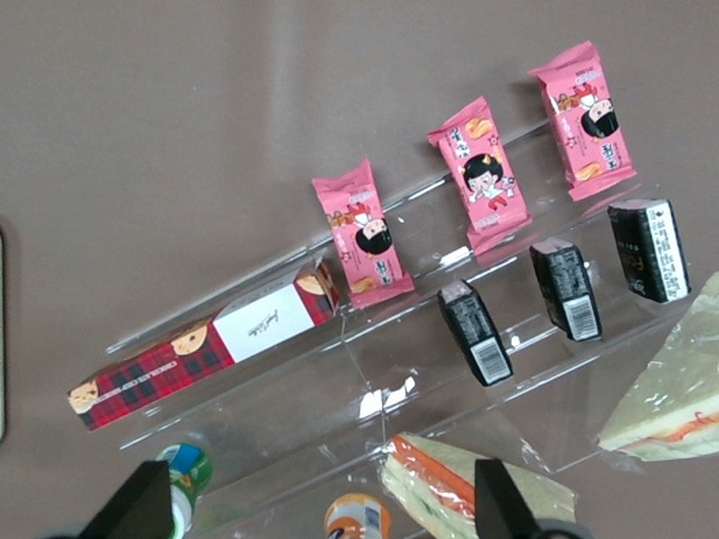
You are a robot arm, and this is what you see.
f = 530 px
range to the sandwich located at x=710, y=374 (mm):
317
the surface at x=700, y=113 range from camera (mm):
501
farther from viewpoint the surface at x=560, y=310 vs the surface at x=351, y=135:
surface at x=351, y=135
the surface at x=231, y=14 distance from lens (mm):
502
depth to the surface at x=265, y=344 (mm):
427
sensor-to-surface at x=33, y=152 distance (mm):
524
